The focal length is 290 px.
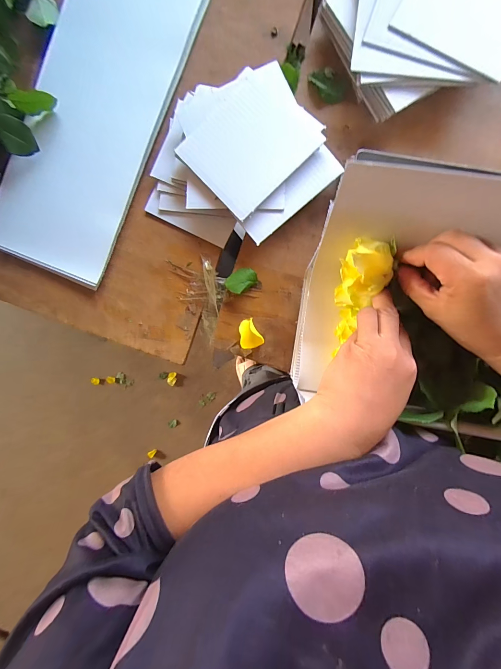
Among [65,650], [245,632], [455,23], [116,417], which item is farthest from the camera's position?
[116,417]

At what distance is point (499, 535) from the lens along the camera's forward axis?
13.3cm

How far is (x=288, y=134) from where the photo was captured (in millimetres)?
394

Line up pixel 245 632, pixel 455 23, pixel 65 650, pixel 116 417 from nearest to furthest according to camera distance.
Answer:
1. pixel 245 632
2. pixel 65 650
3. pixel 455 23
4. pixel 116 417

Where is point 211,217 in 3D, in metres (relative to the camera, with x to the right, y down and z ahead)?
(-0.057, -0.172, 0.428)

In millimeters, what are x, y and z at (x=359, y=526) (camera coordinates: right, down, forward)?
(54, 95, 143)

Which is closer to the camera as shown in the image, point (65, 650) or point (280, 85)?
point (65, 650)

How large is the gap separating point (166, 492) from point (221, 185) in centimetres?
36.6

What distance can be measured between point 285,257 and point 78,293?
1.071 ft

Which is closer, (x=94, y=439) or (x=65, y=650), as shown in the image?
(x=65, y=650)

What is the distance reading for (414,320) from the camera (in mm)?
263

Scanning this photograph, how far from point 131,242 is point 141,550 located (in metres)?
0.40

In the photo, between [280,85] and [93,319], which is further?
[93,319]

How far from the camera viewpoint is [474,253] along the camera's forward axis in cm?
20.7

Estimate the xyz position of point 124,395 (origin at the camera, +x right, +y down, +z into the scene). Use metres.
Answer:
(-0.563, 0.270, 1.286)

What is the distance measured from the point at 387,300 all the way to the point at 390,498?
0.16 metres

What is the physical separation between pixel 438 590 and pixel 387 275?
0.660ft

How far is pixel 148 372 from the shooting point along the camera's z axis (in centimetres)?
127.5

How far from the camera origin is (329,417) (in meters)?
0.21

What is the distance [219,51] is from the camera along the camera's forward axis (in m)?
0.44

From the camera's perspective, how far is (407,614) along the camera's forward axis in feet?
0.40

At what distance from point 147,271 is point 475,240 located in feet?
1.33

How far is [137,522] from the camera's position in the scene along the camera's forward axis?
0.675ft
